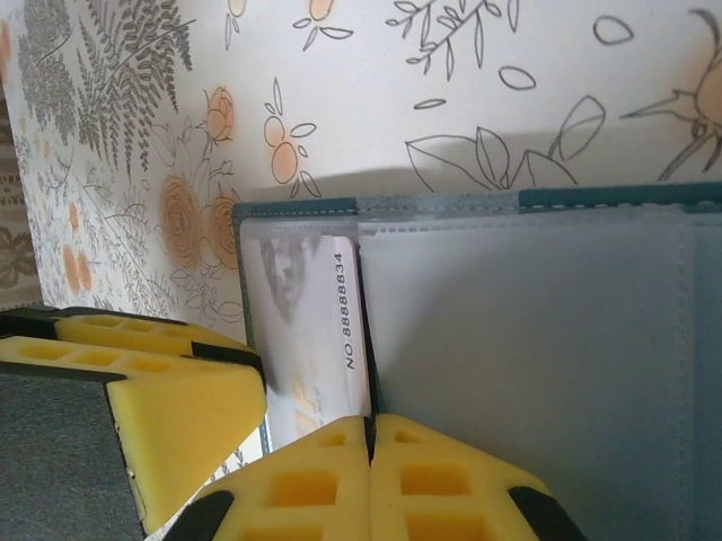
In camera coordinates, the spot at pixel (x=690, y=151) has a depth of 0.06 meters.
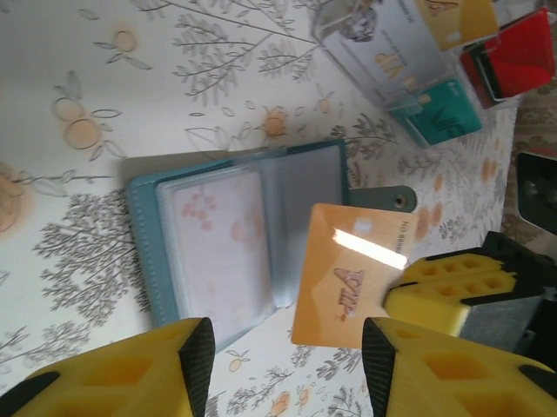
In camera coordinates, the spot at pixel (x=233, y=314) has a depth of 0.19 meters.
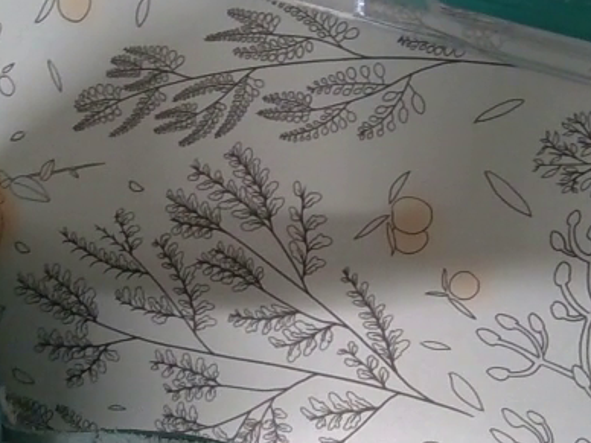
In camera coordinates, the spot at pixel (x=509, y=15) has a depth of 0.13 meters.
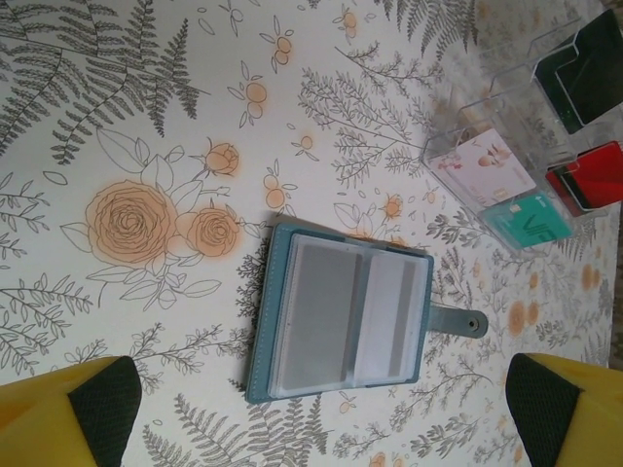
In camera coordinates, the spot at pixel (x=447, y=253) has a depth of 0.33 meters.
